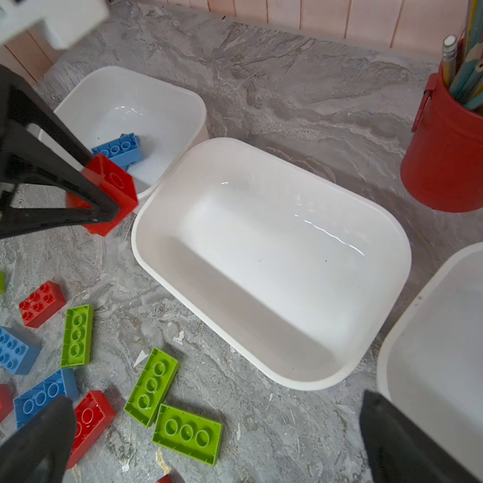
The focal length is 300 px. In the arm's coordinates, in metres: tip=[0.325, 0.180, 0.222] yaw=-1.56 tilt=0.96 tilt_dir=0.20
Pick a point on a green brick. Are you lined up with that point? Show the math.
Green brick: at (161, 367)
Where the gripper would land, going straight down: (280, 406)
Offset right in the picture ≈ -0.121 m
Offset up in the picture ≈ 0.034 m
Picture right, in the arm's axes = (cos(yaw), sin(yaw)) = (cos(-1.56), sin(-1.56)) = (0.011, -1.000)
Picture up, in the arm's axes = (-sin(yaw), cos(yaw)) = (1.000, 0.011)
Move = offset right × picture right + offset up × picture up = -0.121 × (0.011, -1.000) + 0.034 × (1.000, 0.011) = (0.033, 0.121) m
Target = tip + move = (0.325, 0.180) + (0.033, 0.121) = (0.358, 0.301) m
Length of the move = √(0.033² + 0.121²) = 0.125 m
Lined up (within 0.02 m)? 0.125 ≥ 0.02, so no
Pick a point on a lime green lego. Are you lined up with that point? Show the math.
Lime green lego: at (78, 316)
Where the gripper would land, going straight down: (280, 406)
Offset right in the picture ≈ -0.233 m
Offset up in the picture ≈ 0.090 m
Picture right, in the arm's axes = (cos(yaw), sin(yaw)) = (cos(-1.56), sin(-1.56)) = (0.011, -1.000)
Picture up, in the arm's axes = (-sin(yaw), cos(yaw)) = (1.000, 0.011)
Move = offset right × picture right + offset up × picture up = -0.233 × (0.011, -1.000) + 0.090 × (1.000, 0.011) = (0.087, 0.234) m
Target = tip + move = (0.325, 0.180) + (0.087, 0.234) = (0.412, 0.414) m
Length of the move = √(0.087² + 0.234²) = 0.250 m
Lined up (within 0.02 m)? 0.250 ≥ 0.02, so no
